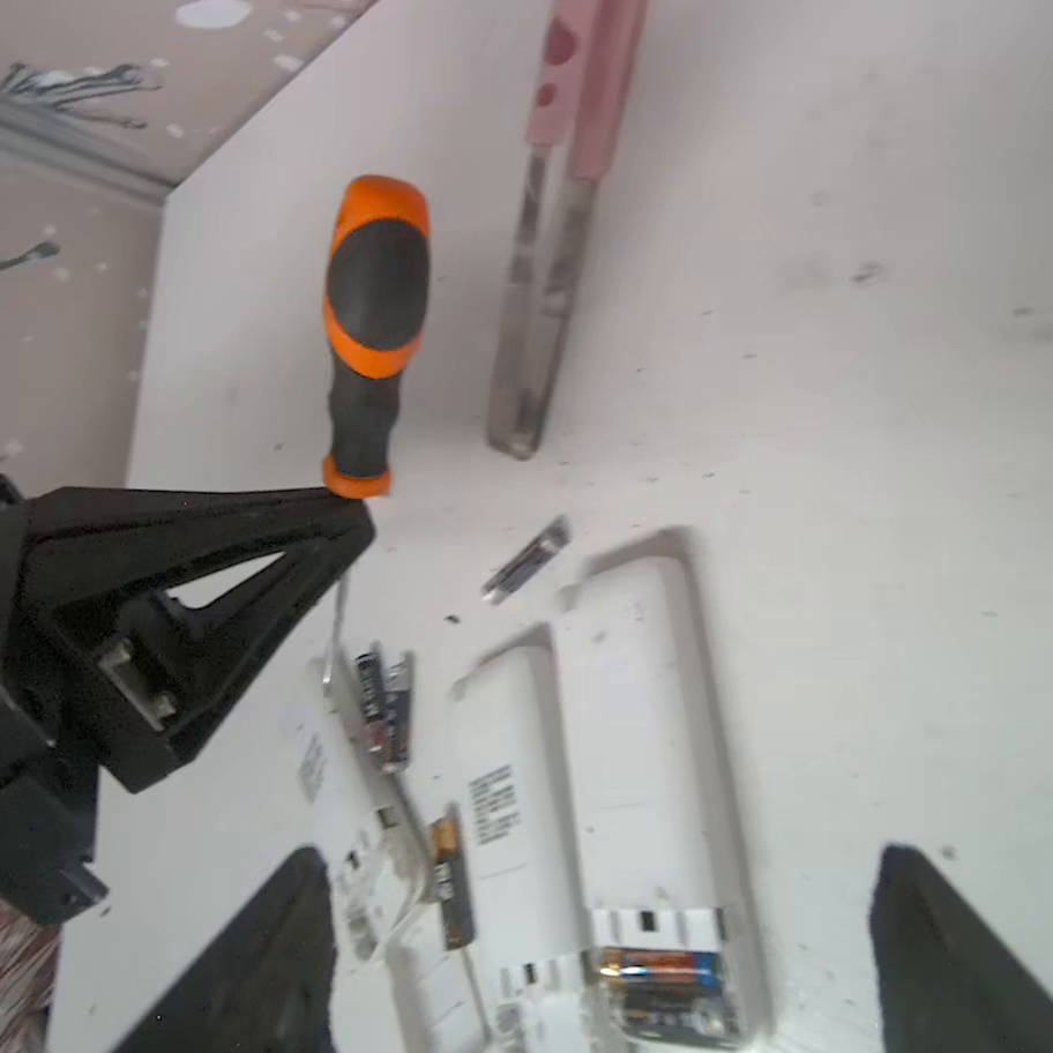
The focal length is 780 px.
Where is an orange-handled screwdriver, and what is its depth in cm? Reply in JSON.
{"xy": [382, 233], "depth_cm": 18.6}
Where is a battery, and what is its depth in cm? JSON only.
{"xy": [628, 964], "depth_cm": 23.0}
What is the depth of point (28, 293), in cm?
72.2
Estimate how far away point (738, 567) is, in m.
0.24
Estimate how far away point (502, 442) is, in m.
0.32
